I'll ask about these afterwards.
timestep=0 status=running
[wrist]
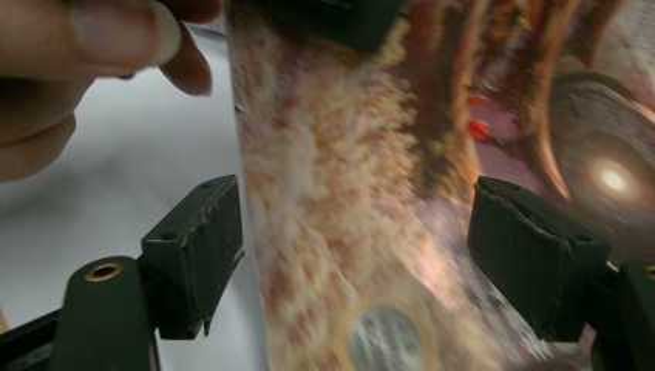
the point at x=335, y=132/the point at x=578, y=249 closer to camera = the point at x=578, y=249
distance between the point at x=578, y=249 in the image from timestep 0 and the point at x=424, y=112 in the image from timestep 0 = 61 millimeters
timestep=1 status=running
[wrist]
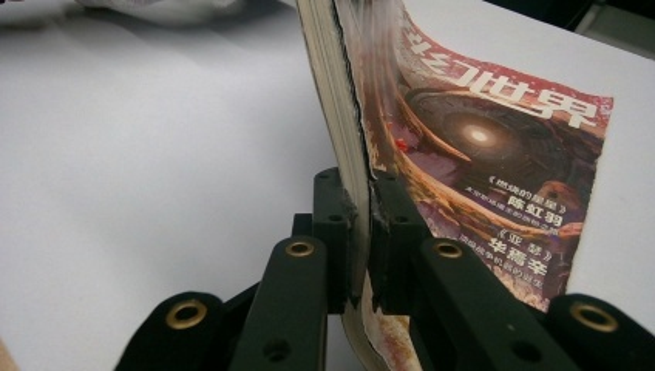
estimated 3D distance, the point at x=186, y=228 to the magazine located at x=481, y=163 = 163 millimeters
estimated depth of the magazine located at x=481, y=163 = 196 millimeters
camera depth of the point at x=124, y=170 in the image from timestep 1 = 164 millimeters
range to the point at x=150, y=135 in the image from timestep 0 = 177 millimeters
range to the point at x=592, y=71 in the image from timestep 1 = 301 millimeters
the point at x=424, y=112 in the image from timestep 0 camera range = 108 millimeters
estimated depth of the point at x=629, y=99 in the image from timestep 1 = 273 millimeters
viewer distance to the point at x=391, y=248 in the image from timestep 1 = 77 millimeters
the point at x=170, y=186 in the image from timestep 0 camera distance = 159 millimeters
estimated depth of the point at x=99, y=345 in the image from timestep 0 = 45 millimeters
